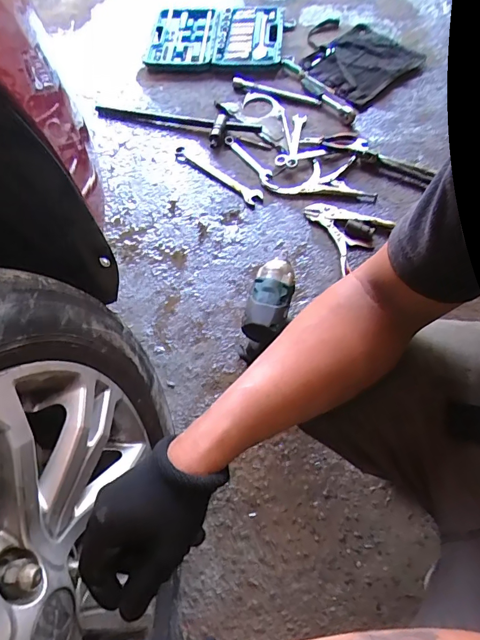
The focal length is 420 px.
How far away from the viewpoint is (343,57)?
1.11 meters

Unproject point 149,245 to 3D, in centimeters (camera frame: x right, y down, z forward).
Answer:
(-20.0, -16.5, 93.8)

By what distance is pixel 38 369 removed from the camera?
13.10 inches

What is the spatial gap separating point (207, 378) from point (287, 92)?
2.562 feet

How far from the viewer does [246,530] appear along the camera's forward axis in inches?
26.79

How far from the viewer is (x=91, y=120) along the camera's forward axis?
1082 millimetres

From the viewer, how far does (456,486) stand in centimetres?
36.7

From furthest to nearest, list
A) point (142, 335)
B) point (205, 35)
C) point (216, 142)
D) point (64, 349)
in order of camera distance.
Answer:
point (205, 35) → point (216, 142) → point (142, 335) → point (64, 349)

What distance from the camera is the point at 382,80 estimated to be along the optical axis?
108.4 cm

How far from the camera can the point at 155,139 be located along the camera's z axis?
1056mm

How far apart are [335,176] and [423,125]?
0.28m

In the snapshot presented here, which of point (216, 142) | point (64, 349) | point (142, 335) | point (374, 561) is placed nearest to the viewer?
point (64, 349)

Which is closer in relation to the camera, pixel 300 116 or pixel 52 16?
pixel 300 116

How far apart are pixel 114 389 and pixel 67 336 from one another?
101 mm

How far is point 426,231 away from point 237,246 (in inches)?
24.81

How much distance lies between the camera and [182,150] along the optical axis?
1031 mm

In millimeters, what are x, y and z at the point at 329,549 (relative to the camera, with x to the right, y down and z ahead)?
(139, 359, 662)

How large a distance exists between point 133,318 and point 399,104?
2.761ft

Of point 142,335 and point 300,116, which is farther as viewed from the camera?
point 300,116

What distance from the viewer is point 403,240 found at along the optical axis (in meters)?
0.34

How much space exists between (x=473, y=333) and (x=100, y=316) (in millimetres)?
378

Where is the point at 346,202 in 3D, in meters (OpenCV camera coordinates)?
(0.237, -0.260, 0.938)
